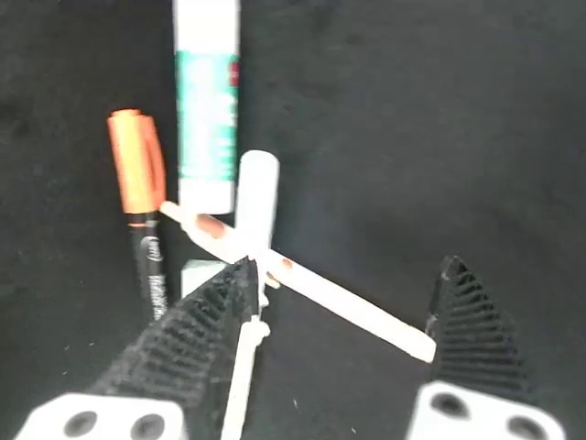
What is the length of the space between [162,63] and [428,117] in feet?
0.374

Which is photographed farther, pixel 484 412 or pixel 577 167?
pixel 577 167

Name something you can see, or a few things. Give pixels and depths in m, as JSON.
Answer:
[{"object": "white pen", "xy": [311, 285], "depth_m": 0.185}, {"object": "glue stick", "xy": [206, 120], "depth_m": 0.163}]

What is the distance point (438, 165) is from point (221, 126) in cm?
9.6

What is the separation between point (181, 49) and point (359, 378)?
0.165 metres

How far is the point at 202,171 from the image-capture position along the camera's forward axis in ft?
0.549

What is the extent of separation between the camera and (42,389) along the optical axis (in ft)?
0.651

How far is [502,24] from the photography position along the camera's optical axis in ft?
0.561

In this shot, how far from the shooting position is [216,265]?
7.23 inches

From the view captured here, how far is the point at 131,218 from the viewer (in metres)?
0.174

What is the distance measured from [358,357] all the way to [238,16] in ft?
0.523

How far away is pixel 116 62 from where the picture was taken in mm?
170

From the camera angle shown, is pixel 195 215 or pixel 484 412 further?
pixel 195 215

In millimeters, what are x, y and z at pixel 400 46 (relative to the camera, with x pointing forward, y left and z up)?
(173, -47, 71)

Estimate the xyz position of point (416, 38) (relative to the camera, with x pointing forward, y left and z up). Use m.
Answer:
(0.172, -0.053, 0.074)

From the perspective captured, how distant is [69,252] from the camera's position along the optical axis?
0.185 meters

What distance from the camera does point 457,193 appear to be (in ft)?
0.612
